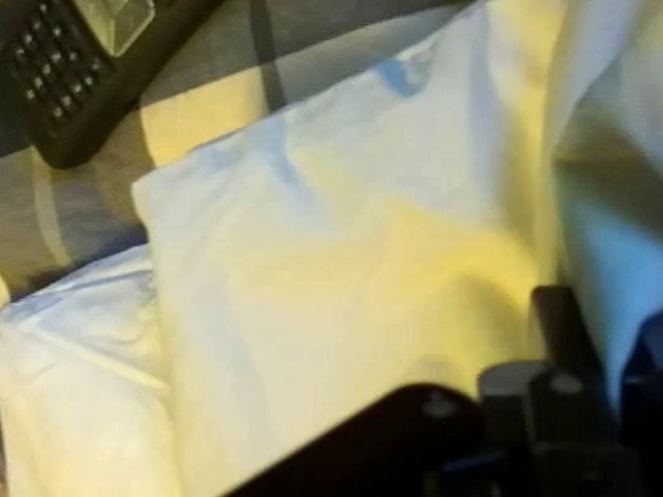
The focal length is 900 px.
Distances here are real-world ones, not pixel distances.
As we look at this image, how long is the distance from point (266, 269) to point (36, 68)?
0.170 metres

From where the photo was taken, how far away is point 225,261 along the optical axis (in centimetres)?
24.8

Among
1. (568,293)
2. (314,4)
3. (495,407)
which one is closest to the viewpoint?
(495,407)

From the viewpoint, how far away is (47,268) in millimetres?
420

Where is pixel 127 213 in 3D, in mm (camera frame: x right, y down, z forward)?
(-84, -15, 382)

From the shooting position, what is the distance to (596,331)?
0.477 feet

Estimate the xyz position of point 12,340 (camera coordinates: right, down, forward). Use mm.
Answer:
(-132, 38, 386)

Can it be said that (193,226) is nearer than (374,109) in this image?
No

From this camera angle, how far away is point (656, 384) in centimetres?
12.6

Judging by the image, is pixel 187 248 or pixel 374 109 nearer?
pixel 374 109

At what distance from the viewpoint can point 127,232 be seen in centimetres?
38.4

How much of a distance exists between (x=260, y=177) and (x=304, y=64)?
0.196 ft

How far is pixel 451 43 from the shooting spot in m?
0.214

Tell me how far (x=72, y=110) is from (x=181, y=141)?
0.156ft

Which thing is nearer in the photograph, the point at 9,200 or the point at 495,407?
the point at 495,407

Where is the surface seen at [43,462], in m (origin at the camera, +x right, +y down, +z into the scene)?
(-0.120, 0.090, 0.388)

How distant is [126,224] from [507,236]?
0.711ft

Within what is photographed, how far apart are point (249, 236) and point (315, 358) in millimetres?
37

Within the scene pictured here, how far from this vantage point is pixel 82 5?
1.072 ft

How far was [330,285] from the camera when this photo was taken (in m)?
0.235

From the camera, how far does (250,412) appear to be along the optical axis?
0.258 metres

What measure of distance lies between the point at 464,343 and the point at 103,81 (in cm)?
18.8

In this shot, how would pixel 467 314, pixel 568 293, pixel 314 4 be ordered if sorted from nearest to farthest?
pixel 568 293 < pixel 467 314 < pixel 314 4
